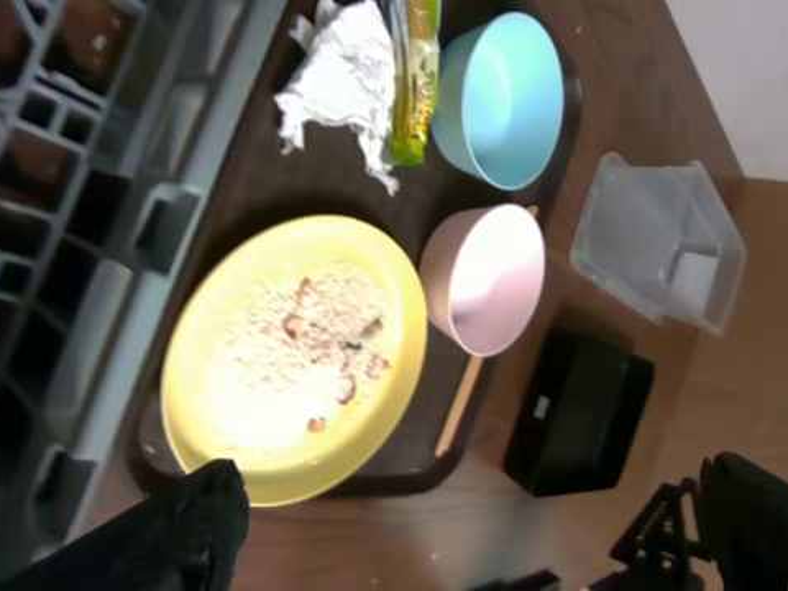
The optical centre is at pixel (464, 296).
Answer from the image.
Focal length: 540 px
Q1. State the position of the white tissue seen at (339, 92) relative to the fingertips of the gripper as x, y, z values in inches, with the camera axes being x forward, y left, z up.
A1. [7.9, 2.7, 5.8]

